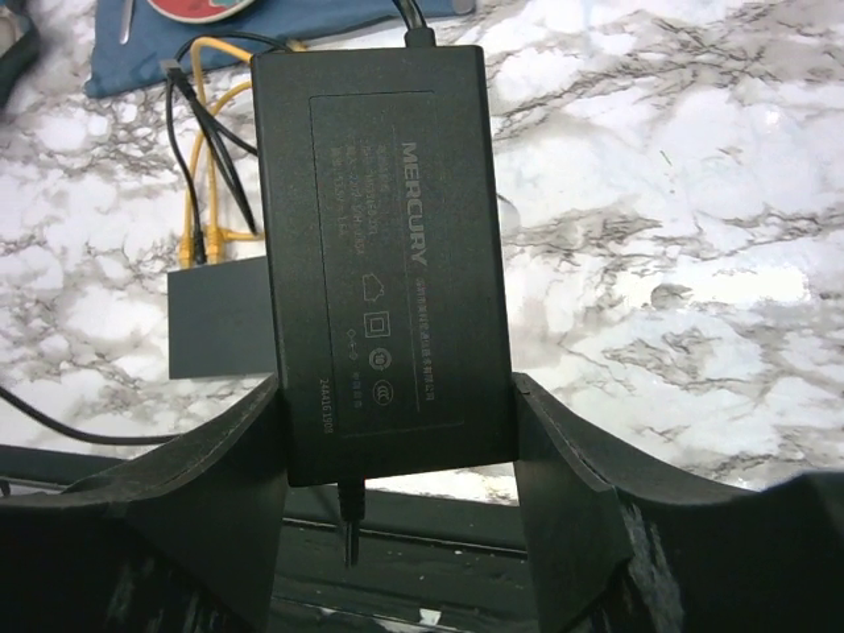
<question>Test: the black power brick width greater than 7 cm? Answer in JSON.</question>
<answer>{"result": false}</answer>
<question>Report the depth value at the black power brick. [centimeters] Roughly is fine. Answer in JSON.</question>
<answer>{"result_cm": 12}</answer>
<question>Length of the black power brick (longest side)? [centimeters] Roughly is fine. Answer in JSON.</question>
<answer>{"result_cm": 10}</answer>
